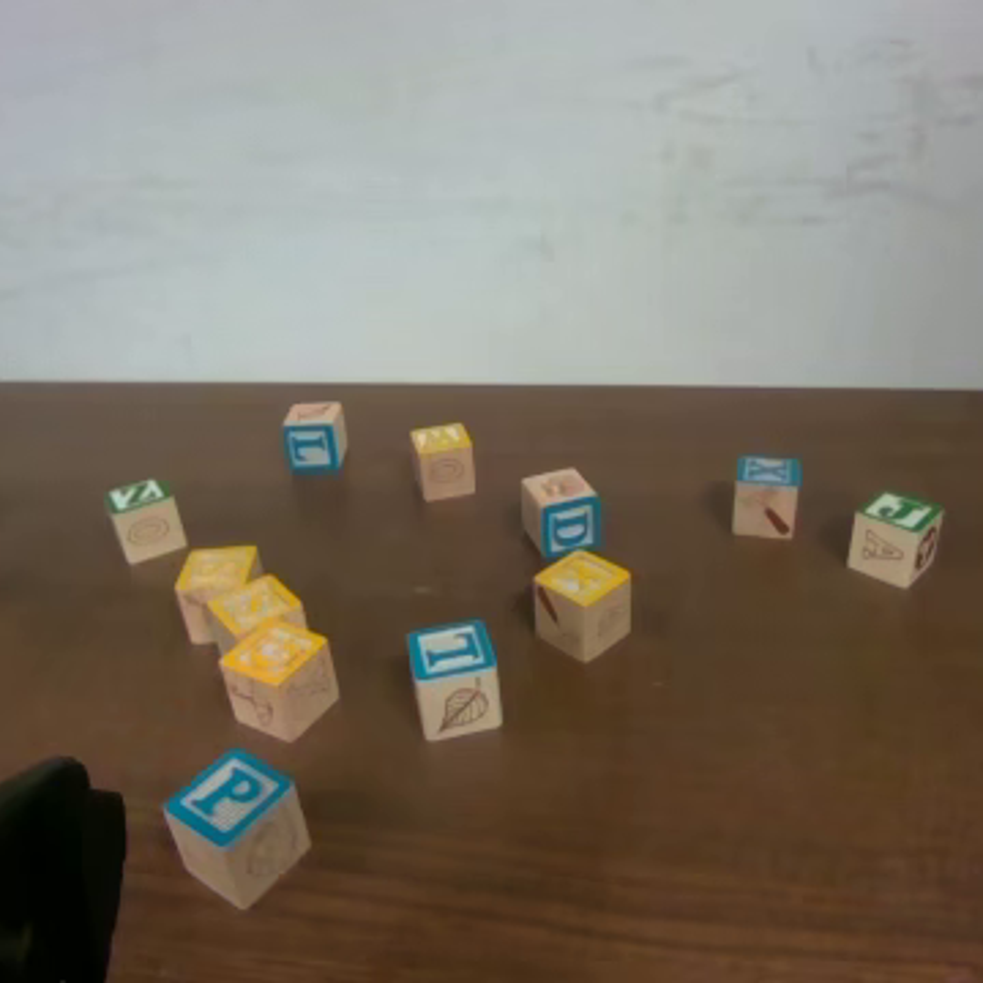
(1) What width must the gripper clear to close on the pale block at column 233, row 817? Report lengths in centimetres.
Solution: 4.3 centimetres
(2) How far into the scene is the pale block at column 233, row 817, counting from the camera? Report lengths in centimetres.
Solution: 27.0 centimetres
